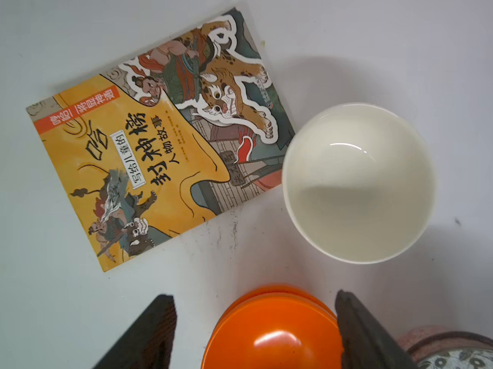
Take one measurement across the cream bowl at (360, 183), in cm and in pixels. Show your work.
Actual size ≈ 11.5 cm
Edges: (289, 148), (429, 218)
Size in the image = sqrt((429 - 289)^2 + (218 - 148)^2) = 157 px
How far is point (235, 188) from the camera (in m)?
0.254
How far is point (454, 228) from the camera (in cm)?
24.3
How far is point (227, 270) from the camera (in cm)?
25.3
